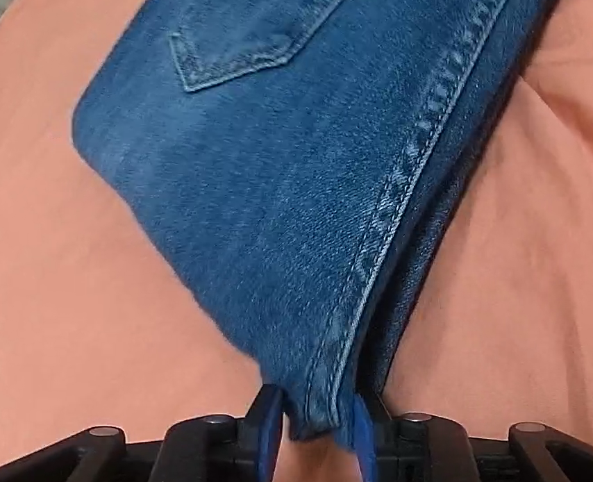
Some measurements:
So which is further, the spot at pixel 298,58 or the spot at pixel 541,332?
The spot at pixel 298,58
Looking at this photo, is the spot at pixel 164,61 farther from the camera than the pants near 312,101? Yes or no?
Yes
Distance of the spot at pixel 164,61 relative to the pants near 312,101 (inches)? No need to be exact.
About 5 inches
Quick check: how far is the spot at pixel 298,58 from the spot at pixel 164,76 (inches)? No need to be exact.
About 4 inches
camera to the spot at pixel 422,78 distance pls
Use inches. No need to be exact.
About 7 inches
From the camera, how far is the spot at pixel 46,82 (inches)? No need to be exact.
About 20 inches
